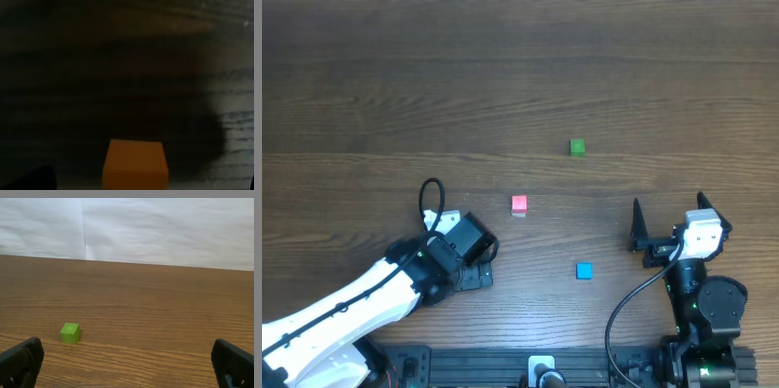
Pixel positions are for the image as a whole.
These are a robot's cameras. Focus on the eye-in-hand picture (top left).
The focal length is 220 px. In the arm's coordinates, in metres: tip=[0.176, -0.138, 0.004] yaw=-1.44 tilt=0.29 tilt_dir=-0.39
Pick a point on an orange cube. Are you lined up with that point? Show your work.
Orange cube: pixel (135, 178)
Going straight down, the gripper lands at: (150, 179)
Offset right in the image ≈ -0.006 m
Offset up in the image ≈ 0.007 m
Image right, in the arm's axes = (cos(yaw), sin(yaw)) = (cos(-1.44), sin(-1.44)) = (0.130, -0.991)
Image up, in the arm's axes = (-sin(yaw), cos(yaw)) = (0.991, 0.130)
Move = offset right × image right + offset up × image up = -0.006 × (0.130, -0.991) + 0.007 × (0.991, 0.130) = (0.006, 0.007) m
Goal = tip + move = (0.176, -0.138) + (0.006, 0.007) = (0.182, -0.131) m
Length of the move = √(0.006² + 0.007²) = 0.009 m
Lined up (within 0.02 m)? 0.009 < 0.02, so yes
